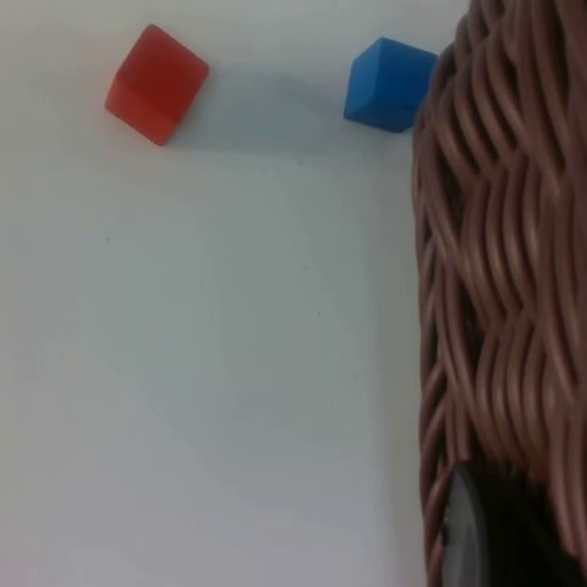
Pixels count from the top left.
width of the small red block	3.0 cm
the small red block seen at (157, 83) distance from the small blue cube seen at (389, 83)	10.4 cm
